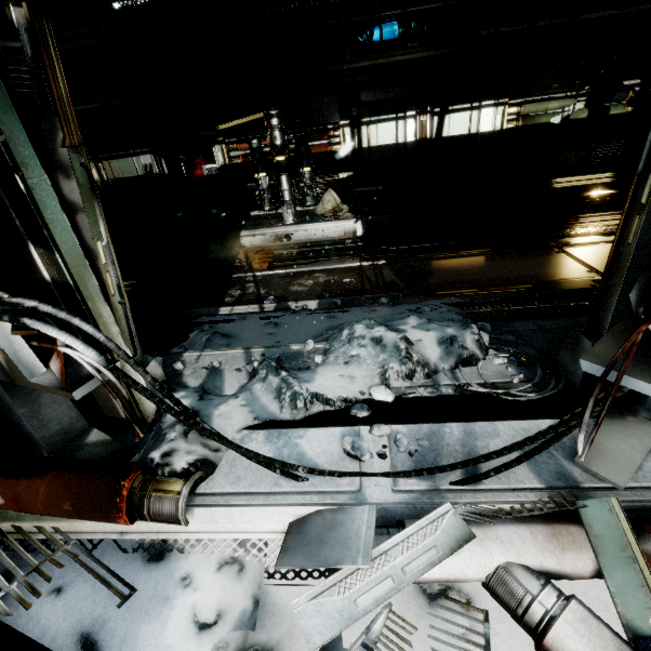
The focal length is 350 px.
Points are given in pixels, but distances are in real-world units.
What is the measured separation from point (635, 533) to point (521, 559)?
0.57 metres

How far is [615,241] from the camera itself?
226 centimetres

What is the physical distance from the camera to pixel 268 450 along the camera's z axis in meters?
2.46

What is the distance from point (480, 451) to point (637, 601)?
902 mm

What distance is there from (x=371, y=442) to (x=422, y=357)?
0.95 m

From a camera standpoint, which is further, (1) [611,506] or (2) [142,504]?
(2) [142,504]

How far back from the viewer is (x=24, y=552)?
2053 millimetres

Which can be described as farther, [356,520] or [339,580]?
[356,520]

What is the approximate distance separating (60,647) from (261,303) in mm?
4479

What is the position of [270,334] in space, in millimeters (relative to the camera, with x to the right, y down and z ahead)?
(-727, 124, 4589)

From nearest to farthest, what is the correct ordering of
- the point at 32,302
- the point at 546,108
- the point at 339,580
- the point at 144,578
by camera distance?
the point at 339,580
the point at 32,302
the point at 144,578
the point at 546,108

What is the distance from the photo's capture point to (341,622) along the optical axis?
1515mm

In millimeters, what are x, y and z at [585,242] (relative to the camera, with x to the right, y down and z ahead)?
(4715, -1497, 6314)

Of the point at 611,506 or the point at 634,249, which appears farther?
the point at 634,249

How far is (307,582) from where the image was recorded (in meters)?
1.97

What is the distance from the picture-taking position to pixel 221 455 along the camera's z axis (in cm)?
245

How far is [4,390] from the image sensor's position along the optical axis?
2.23 metres

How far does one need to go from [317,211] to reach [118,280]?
735 centimetres

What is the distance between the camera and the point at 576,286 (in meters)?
4.92

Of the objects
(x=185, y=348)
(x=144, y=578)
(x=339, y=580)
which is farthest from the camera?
(x=185, y=348)

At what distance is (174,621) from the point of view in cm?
182

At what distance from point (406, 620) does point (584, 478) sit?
1286 millimetres

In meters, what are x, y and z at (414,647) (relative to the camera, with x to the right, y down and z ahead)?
(0.43, 1.57, 1.69)
